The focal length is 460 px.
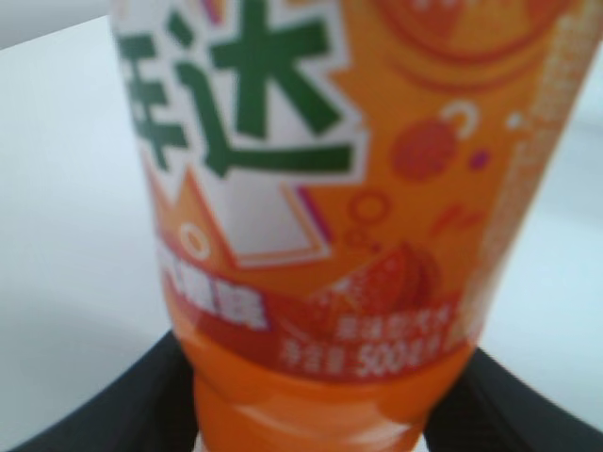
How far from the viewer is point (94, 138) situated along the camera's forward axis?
0.970 ft

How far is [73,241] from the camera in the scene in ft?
0.728

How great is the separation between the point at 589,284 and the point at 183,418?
0.194 metres

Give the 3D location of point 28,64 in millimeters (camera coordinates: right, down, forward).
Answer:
(-222, -119, 381)

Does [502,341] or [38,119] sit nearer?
[502,341]

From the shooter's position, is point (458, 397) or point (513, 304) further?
point (513, 304)

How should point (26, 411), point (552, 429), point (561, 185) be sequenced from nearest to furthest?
1. point (552, 429)
2. point (26, 411)
3. point (561, 185)

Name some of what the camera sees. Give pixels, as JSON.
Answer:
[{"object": "printed label", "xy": [310, 179]}]

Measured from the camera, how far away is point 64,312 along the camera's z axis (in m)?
0.189

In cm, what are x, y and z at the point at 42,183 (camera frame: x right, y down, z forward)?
(-14.2, -1.5, 25.6)

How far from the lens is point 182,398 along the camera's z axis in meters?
0.096

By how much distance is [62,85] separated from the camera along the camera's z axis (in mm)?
353

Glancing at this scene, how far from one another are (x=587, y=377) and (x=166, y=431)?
0.525 ft

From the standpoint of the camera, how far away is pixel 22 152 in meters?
0.279

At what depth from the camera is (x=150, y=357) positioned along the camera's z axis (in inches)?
3.74

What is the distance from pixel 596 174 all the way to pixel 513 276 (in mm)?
119

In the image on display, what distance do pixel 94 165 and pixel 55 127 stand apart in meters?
0.057

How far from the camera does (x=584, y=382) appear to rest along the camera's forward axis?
6.81 inches
